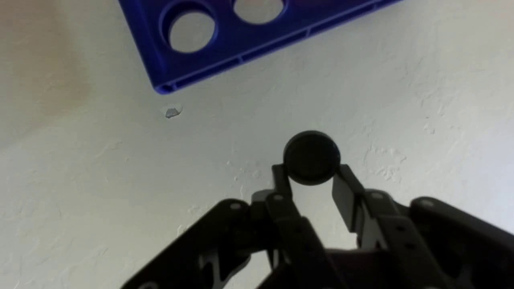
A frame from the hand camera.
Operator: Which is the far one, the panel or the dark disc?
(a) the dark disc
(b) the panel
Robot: (a) the dark disc
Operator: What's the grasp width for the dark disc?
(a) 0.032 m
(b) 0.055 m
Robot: (a) 0.032 m
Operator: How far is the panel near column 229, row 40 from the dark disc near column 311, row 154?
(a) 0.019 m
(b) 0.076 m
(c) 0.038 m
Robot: (b) 0.076 m
